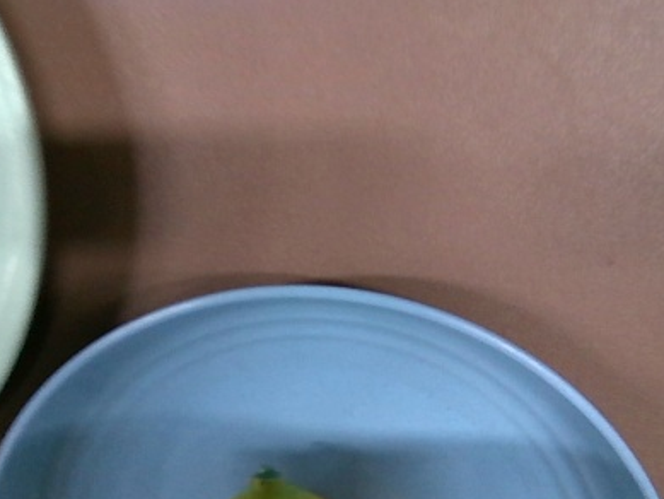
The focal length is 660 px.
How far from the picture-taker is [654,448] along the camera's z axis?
0.607ft

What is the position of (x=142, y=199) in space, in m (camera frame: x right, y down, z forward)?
(-0.054, -0.014, 0.187)

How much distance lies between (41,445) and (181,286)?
5.9 cm

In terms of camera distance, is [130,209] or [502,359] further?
[130,209]

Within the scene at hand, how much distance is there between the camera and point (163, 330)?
0.174 m

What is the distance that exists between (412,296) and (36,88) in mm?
120

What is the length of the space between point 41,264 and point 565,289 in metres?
0.150

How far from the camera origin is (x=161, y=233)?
18.9cm

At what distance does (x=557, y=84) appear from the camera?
6.72 inches

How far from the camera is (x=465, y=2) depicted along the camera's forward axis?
170 millimetres

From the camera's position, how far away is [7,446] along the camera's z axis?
0.174 metres

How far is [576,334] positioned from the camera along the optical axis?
0.595 feet

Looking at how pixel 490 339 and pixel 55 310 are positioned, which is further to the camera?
pixel 55 310

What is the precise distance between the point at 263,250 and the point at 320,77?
1.92 inches

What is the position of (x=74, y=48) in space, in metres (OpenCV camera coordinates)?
(-0.071, -0.055, 0.182)

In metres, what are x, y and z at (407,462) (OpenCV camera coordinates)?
(0.021, 0.060, 0.182)

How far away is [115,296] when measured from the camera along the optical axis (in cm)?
19.3

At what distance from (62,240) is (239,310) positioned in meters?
0.061

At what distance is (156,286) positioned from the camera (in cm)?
19.2

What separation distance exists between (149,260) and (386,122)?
78 mm
